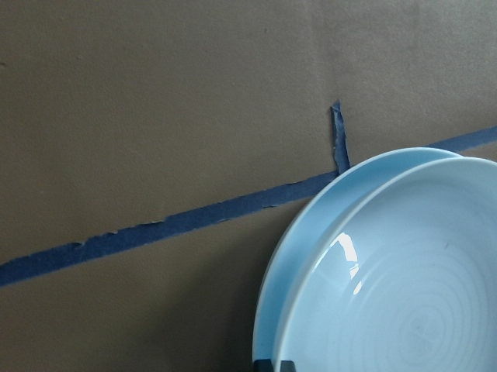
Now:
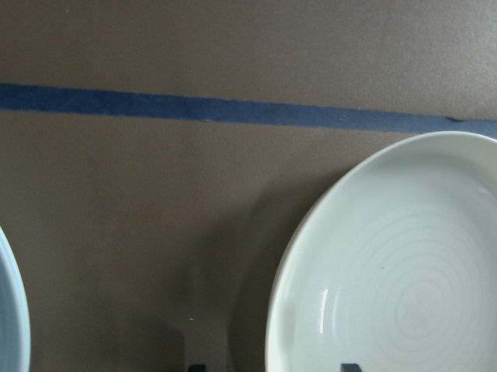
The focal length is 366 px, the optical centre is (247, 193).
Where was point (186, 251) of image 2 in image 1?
out of view
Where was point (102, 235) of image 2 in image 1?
out of view
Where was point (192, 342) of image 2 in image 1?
out of view
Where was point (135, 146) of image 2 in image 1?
out of view
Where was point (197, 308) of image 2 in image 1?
out of view
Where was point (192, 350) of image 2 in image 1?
out of view
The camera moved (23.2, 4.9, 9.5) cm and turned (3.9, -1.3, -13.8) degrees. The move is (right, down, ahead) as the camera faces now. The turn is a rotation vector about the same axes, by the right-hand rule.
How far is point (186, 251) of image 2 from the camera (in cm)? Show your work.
In image 1: out of view, so can't triangulate
Estimated depth ≈ 15.3 cm
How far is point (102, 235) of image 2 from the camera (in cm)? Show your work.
In image 1: out of view, so can't triangulate
Estimated depth ≈ 14.2 cm
